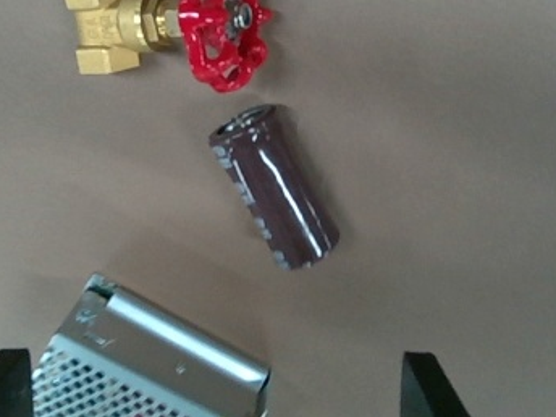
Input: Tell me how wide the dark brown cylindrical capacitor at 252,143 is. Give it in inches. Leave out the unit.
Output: 1.0
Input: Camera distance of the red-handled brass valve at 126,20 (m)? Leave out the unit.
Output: 0.225
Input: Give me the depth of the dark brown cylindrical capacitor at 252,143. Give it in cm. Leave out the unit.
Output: 24.0
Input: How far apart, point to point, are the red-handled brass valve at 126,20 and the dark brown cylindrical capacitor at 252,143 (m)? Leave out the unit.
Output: 0.065
